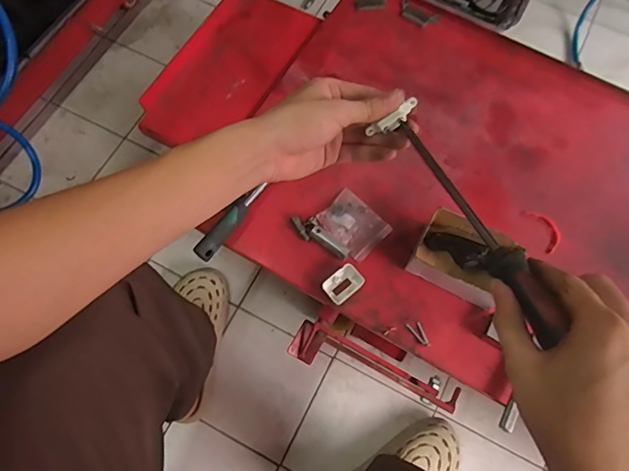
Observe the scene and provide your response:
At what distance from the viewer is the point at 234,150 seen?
13.29 inches

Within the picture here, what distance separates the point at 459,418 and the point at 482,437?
4.6cm

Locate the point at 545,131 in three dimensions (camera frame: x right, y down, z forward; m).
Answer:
(0.388, -0.175, 0.744)

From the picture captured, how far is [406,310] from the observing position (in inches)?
25.87

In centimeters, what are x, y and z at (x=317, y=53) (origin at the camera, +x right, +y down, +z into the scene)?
(0.5, -33.0, 80.8)

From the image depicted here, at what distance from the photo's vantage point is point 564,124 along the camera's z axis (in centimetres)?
74.4

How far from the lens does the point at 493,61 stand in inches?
30.98

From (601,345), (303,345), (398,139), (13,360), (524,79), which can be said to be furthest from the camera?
(524,79)

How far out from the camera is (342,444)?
0.761 meters

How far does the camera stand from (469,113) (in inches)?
29.82

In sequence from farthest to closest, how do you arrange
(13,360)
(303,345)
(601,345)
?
(303,345) → (13,360) → (601,345)

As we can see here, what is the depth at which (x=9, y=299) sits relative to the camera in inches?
10.25

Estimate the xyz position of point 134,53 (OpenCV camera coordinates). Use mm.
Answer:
(-407, -412, 1011)

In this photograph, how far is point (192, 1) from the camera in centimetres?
107.2

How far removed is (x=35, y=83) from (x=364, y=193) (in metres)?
0.708

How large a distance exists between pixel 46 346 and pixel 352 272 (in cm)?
43.7

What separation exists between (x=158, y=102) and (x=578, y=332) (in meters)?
0.743

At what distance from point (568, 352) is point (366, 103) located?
23.4cm

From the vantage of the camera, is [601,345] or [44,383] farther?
[44,383]

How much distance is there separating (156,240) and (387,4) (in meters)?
0.719

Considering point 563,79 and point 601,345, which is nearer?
point 601,345

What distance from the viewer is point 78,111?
0.960 metres

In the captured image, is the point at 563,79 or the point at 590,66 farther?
the point at 590,66
